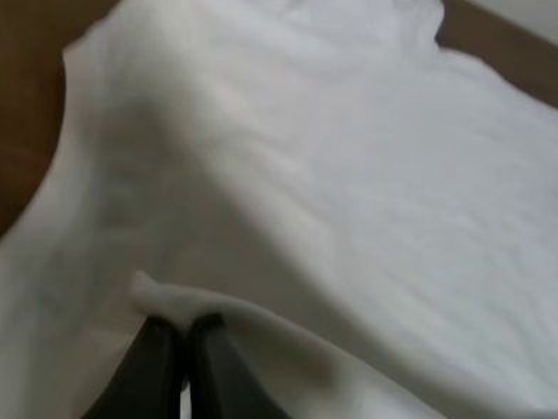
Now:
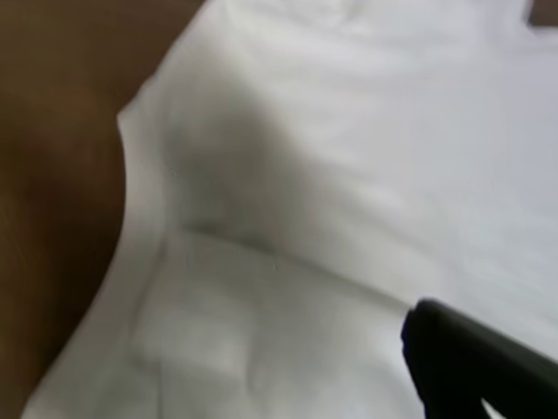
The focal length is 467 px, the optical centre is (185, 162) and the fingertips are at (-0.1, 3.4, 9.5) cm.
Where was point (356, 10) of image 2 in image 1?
out of view
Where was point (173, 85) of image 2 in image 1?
[122, 32]
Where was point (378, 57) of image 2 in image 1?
[308, 44]
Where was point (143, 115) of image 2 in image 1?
[89, 53]
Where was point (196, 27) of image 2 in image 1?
out of view
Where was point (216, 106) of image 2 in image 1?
[157, 59]
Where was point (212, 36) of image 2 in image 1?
out of view
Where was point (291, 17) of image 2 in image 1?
out of view
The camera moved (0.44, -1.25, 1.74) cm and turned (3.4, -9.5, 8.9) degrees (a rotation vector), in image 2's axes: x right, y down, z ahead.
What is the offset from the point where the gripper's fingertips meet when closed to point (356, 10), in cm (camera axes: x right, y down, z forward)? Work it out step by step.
Same point in image 1: out of view, so can't triangulate
Depth ≈ 30.1 cm
Right of the camera = (x - centre x) × depth / focal length = (356 - 185) × 30.1 / 467 = 11.0 cm
Down from the camera = (y - centre y) × depth / focal length = (10 - 162) × 30.1 / 467 = -9.8 cm
Offset = (right, down, depth) - fingertips = (11.0, -9.8, 30.1) - (-0.1, 3.4, 9.5) = (11.1, -13.2, 20.6) cm
Between the fingers? no
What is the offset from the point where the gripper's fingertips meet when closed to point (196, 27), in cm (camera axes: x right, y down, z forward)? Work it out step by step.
Same point in image 1: out of view, so can't triangulate
Depth ≈ 27.9 cm
Right of the camera = (x - centre x) × depth / focal length = (196 - 185) × 27.9 / 467 = 0.7 cm
Down from the camera = (y - centre y) × depth / focal length = (27 - 162) × 27.9 / 467 = -8.1 cm
Offset = (right, down, depth) - fingertips = (0.7, -8.1, 27.9) - (-0.1, 3.4, 9.5) = (0.8, -11.5, 18.4) cm
Between the fingers? no
